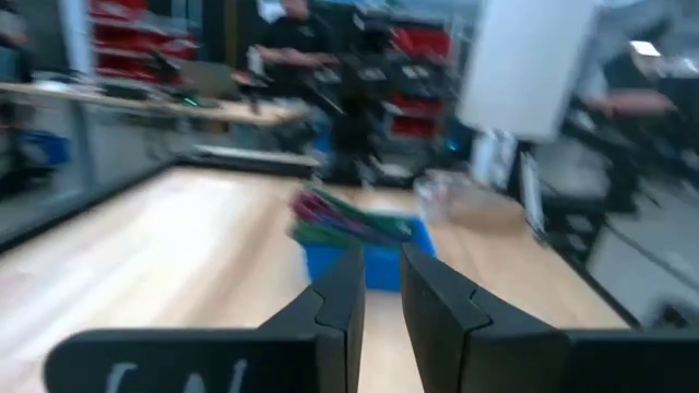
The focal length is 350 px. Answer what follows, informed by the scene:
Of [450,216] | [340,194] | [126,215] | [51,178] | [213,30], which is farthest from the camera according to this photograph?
[213,30]

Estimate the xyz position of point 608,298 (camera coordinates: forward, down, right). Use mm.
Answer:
(462, 130, 339)

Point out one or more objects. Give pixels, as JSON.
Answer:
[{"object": "blue slotted basket", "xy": [371, 263]}]

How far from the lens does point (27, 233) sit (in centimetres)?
43.8

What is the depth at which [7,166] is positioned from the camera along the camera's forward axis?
7.702 ft

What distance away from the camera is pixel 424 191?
69.6 cm

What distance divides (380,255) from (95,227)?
15.65 inches

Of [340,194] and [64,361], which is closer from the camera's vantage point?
[64,361]

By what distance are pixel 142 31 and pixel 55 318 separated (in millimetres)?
5013

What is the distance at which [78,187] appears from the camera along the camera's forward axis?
2587 millimetres

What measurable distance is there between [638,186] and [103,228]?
98.2 centimetres

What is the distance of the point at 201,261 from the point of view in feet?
1.437

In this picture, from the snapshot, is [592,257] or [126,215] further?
[592,257]

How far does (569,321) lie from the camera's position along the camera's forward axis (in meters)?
0.407

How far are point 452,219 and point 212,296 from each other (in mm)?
425

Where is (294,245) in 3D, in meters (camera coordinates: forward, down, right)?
(0.502, 0.064, -0.082)

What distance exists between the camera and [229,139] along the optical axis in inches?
90.03

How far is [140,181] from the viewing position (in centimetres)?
64.8
